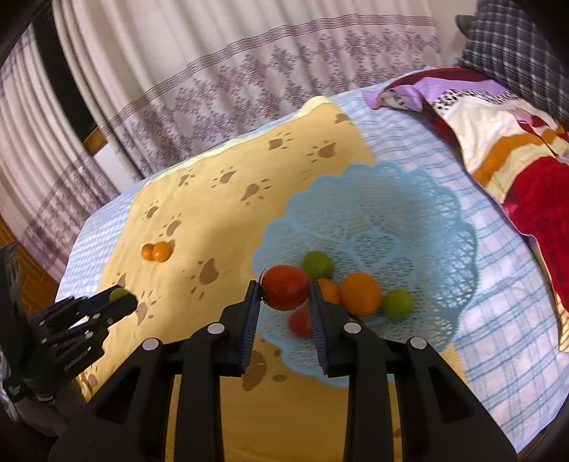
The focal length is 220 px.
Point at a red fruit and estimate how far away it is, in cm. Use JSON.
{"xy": [286, 287], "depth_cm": 11.2}
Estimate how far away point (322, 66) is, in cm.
66.6
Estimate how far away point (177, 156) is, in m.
0.933
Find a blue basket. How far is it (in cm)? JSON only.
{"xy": [445, 213], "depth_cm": 15.6}
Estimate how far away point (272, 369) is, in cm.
18.0
